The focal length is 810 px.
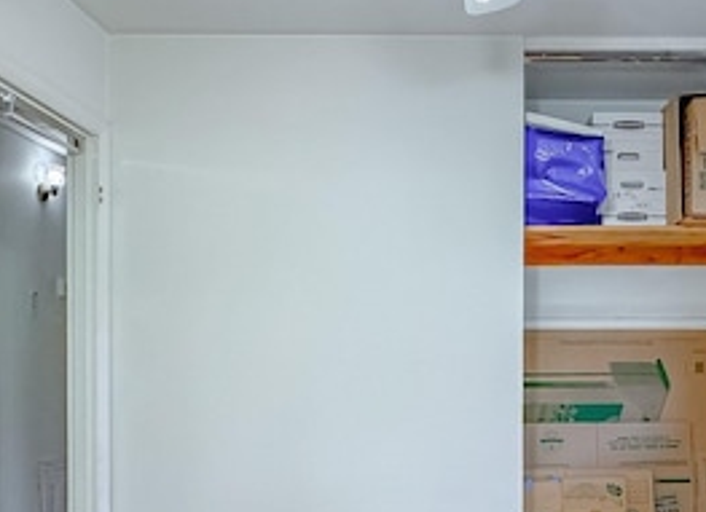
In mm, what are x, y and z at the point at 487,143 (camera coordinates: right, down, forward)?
(517, -416, 3100)

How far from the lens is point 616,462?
3564 mm

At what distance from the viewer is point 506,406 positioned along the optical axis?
2.99 meters

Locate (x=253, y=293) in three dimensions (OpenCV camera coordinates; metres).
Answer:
(-0.36, 0.15, 3.12)

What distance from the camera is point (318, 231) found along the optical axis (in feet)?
10.2

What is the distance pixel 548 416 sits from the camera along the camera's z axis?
365 cm

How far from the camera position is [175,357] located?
3126mm

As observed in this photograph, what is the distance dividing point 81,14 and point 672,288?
8.95 feet

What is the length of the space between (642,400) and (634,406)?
5 cm

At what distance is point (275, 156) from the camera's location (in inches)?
125

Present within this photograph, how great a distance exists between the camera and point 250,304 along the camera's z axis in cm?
311

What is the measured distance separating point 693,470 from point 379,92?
2.19 m

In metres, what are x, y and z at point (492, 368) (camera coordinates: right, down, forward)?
(0.53, 0.43, 3.00)

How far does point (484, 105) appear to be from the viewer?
3.11 metres

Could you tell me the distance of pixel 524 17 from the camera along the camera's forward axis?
293 centimetres

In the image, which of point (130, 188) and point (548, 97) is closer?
point (130, 188)

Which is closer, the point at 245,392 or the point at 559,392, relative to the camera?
the point at 245,392

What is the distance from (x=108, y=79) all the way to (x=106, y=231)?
59cm

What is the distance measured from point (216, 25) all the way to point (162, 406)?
1.43 meters

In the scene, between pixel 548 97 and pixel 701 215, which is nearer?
pixel 701 215

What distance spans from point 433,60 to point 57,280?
9.14 feet
